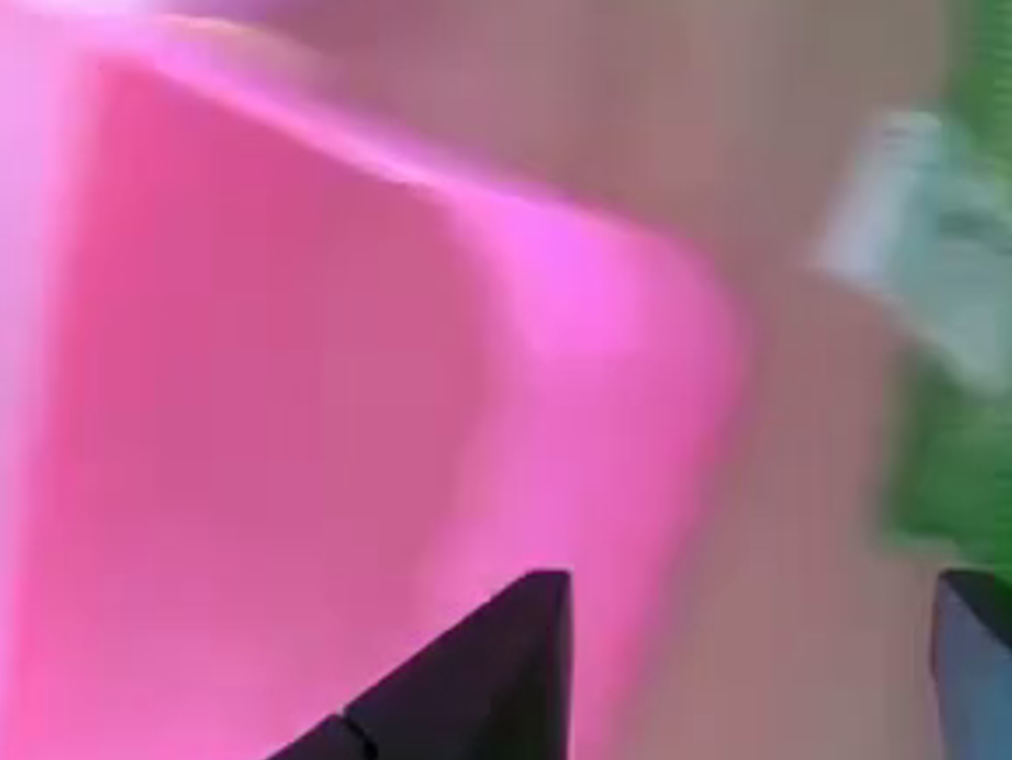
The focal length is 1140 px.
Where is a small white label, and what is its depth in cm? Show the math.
Location: (943, 246)
Edges: (900, 317), (1007, 187)
Span in the image = sqrt((1007 - 900)^2 + (317 - 187)^2) = 168 px
True span: about 2.2 cm
Depth = focal length * true span / span in the image = 1140 * 2.2 / 168 = 14.9 cm
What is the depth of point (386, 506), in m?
0.21
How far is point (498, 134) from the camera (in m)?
0.19
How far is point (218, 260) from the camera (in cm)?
22.8
